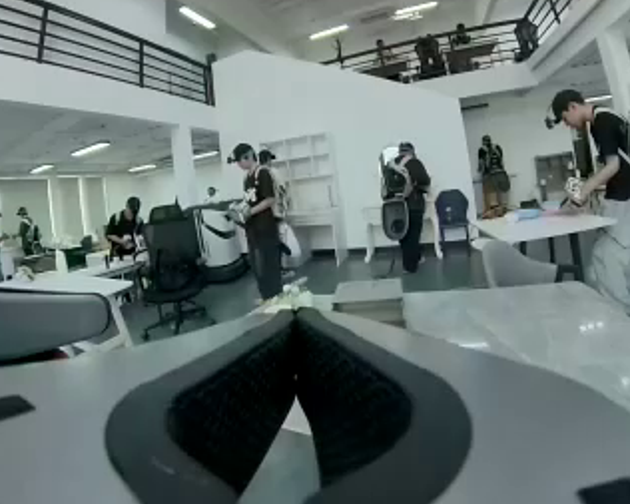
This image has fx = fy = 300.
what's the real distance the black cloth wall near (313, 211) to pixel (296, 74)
I can't spot any black cloth wall.
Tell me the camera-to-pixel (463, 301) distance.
Its depth is about 1.00 m.
